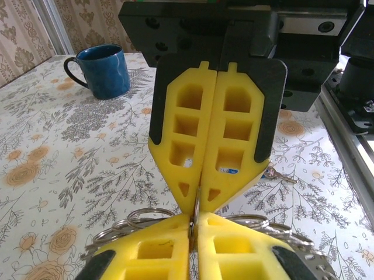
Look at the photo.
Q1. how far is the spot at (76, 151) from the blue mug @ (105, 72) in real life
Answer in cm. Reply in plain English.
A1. distance from the blue mug @ (105, 72) to the spot at (76, 151) is roughly 16.6 centimeters

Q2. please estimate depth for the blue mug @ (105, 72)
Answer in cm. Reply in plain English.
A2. The z-distance from the camera to the blue mug @ (105, 72) is 42.7 centimeters.

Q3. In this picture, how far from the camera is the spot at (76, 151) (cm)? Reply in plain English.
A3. The spot at (76, 151) appears at a camera distance of 34.8 centimeters.

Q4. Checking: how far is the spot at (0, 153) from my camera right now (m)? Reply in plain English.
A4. Along the camera's viewing axis, the spot at (0, 153) is 0.359 meters out.

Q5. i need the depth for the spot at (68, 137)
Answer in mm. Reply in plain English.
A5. The spot at (68, 137) appears at a camera distance of 378 millimeters.

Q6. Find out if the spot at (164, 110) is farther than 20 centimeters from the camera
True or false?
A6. False.

